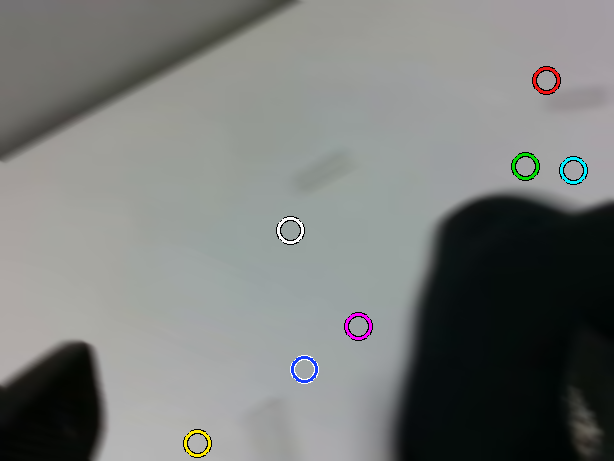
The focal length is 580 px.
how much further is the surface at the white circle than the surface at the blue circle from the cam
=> 41 mm
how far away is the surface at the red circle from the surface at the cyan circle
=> 59 mm
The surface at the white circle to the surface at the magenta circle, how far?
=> 65 mm
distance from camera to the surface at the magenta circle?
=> 265 mm
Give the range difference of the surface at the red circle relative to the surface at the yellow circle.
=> 58 mm
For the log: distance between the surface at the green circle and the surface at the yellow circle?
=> 200 mm
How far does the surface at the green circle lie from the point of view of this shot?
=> 287 mm
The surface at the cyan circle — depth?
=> 281 mm
